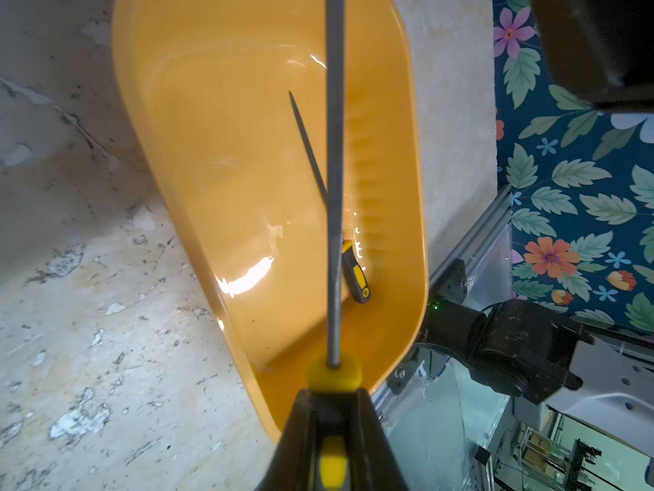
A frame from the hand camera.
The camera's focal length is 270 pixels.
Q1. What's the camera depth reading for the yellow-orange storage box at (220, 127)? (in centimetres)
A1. Approx. 17.0 cm

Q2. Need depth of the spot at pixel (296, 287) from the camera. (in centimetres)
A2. Approx. 22.4 cm

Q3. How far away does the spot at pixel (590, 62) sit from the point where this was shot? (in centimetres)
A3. Approx. 6.1 cm

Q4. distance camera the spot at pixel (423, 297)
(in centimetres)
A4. Approx. 23.4 cm

